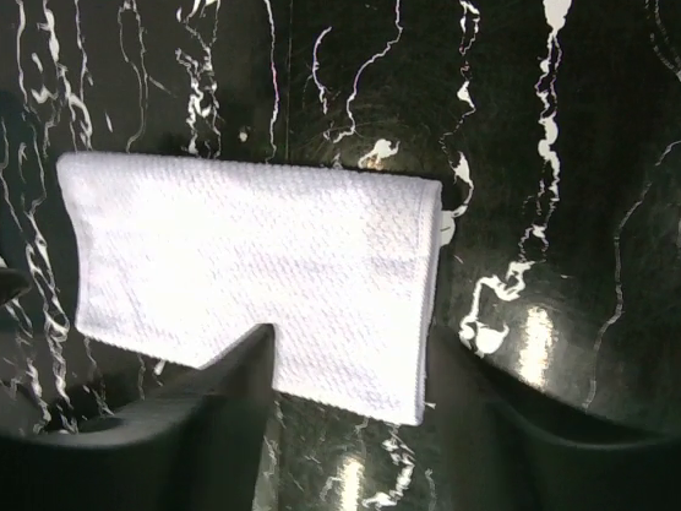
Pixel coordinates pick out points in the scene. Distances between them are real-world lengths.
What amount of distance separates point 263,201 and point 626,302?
0.179m

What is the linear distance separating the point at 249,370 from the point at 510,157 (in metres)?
0.159

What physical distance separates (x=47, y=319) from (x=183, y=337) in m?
0.162

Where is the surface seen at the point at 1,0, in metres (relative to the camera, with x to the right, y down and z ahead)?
(-0.221, -0.166, 0.325)

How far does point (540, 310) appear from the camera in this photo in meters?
0.226

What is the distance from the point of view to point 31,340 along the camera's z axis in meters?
0.403

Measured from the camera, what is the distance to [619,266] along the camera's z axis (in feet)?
0.680

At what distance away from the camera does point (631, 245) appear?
0.668ft

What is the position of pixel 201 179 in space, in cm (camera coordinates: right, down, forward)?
(-7.6, -4.1, 26.5)

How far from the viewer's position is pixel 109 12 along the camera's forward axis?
29.1cm

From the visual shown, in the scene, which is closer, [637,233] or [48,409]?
[637,233]

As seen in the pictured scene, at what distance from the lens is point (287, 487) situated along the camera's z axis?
0.322 meters

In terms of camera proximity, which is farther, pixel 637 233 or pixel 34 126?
pixel 34 126

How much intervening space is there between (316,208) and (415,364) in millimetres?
92

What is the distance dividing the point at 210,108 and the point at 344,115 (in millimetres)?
84

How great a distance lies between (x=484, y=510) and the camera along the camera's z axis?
3.52 inches

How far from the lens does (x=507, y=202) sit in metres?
0.221

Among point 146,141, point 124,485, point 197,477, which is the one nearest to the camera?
point 124,485

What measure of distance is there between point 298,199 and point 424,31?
0.319 ft

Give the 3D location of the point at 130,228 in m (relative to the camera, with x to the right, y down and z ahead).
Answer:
(-0.129, -0.016, 0.299)

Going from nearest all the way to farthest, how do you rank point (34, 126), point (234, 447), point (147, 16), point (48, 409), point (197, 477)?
point (197, 477) → point (234, 447) → point (147, 16) → point (34, 126) → point (48, 409)

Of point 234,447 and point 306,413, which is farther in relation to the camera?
point 306,413

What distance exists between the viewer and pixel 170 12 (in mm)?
274
